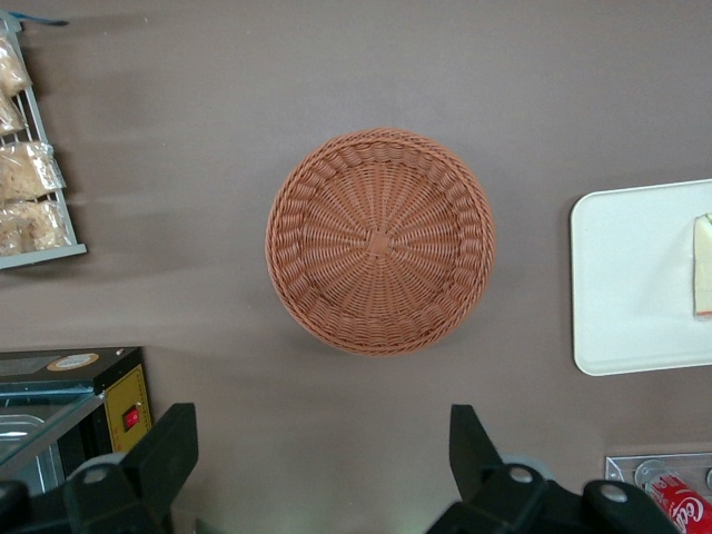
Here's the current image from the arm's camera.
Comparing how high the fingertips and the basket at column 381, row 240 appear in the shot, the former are lower.
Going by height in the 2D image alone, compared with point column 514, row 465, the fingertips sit higher.
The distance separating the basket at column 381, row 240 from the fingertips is 44.2cm.
